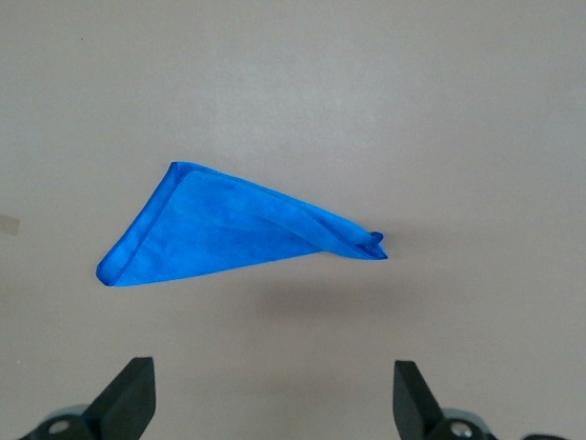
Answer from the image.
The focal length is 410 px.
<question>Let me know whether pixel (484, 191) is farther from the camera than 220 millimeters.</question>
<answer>yes</answer>
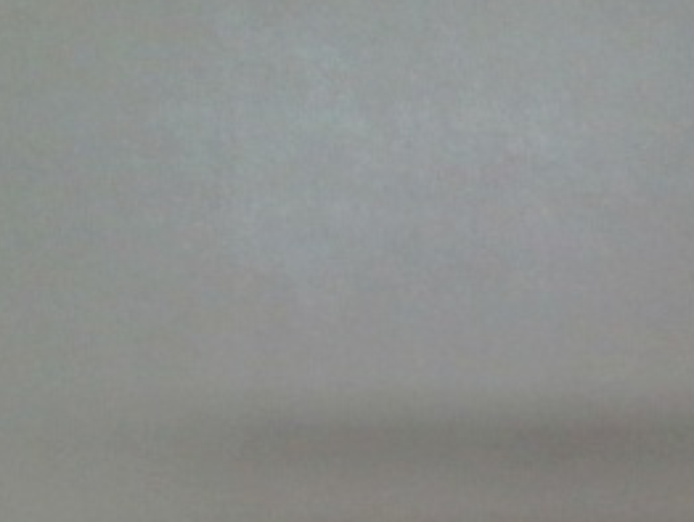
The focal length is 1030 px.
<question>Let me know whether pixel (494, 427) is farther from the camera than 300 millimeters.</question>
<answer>yes</answer>
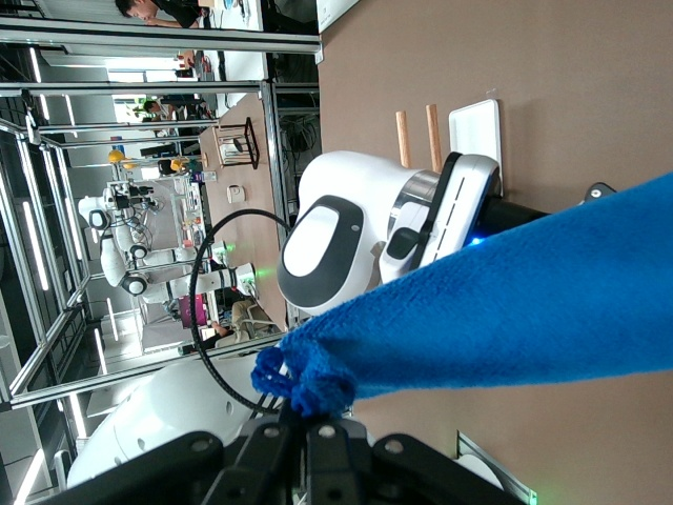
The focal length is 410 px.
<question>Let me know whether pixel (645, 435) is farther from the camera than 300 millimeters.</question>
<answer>yes</answer>
